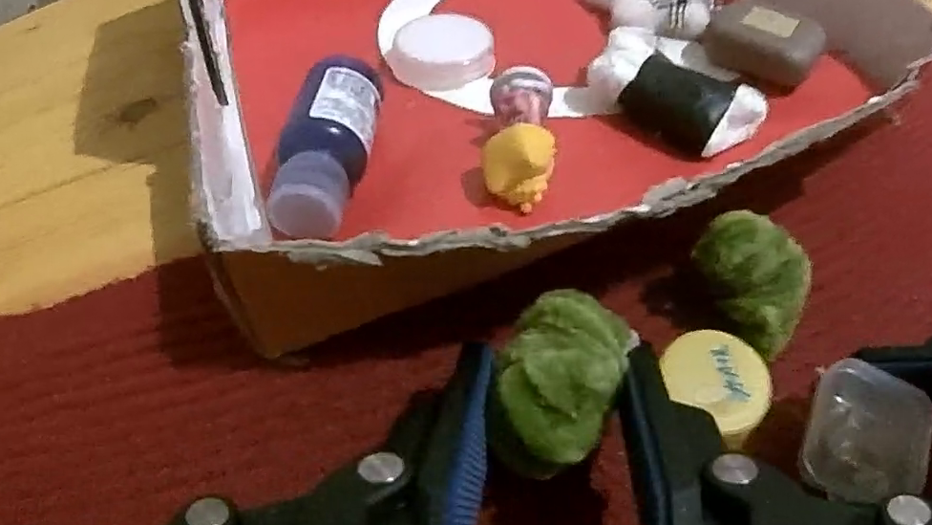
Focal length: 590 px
The green pompom at x=555, y=399 is approximately 2.4 cm in width.
Comparing how far the open cardboard box at x=328, y=300 and the blue bottle at x=328, y=140 are from the camera, the farther is the blue bottle.
From the lens, the red cloth at x=77, y=434 is about 11.4 cm away.
